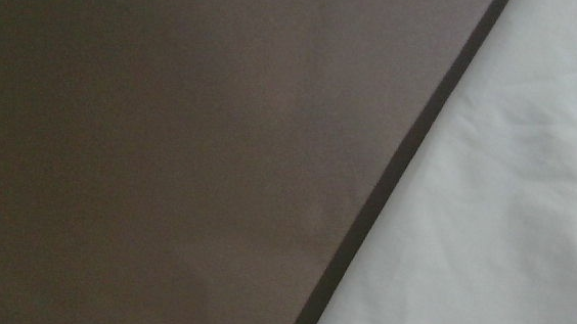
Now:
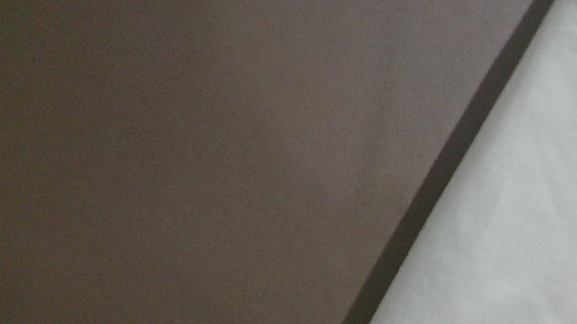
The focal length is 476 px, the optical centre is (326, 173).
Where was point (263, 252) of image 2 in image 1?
[207, 305]
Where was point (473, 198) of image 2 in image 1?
[380, 258]
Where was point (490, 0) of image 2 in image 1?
[395, 98]
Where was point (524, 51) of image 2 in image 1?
[423, 138]
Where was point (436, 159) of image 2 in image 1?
[351, 227]
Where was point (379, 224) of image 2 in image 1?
[303, 280]
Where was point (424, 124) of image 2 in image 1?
[341, 198]
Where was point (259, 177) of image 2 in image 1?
[204, 244]
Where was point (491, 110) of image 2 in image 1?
[395, 187]
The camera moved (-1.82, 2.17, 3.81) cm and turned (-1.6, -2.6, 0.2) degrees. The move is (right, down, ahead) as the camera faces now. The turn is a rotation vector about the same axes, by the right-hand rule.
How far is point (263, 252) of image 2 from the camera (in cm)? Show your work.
In image 1: (207, 305)
Lens distortion: small
With the camera's turn undone = (207, 305) rotated by (1.6, 2.6, -0.2) degrees = (231, 290)
Parallax in y = 290 − 252 = 38 px
Pixels from centre = 290 − 173 = 117 px
Depth = (focal length × move down − pixels from centre × move ahead) ÷ parallax = (476 × 2.17 − 117 × 3.81) ÷ 38 = (1032.92 − 445.77) ÷ 38 = 587.15 ÷ 38 = 15.5 cm
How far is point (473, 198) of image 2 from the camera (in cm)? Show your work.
In image 1: (380, 258)
Lens distortion: small
With the camera's turn undone = (380, 258) rotated by (1.6, 2.6, -0.2) degrees = (402, 245)
Parallax in x = 402 − 473 = -71 px
Pixels from centre = 402 − 326 = 76 px
Depth = (focal length × move right − pixels from centre × move ahead) ÷ parallax = (476 × (-1.82) − 76 × 3.81) ÷ (-71) = (-866.32 − 289.56) ÷ (-71) = -1155.88 ÷ (-71) = 16.3 cm
